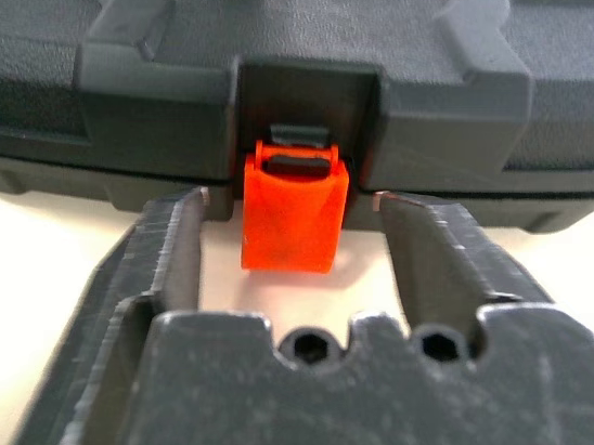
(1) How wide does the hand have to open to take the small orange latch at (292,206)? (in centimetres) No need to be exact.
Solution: 3 centimetres.
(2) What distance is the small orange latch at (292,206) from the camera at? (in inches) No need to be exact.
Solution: 5 inches.
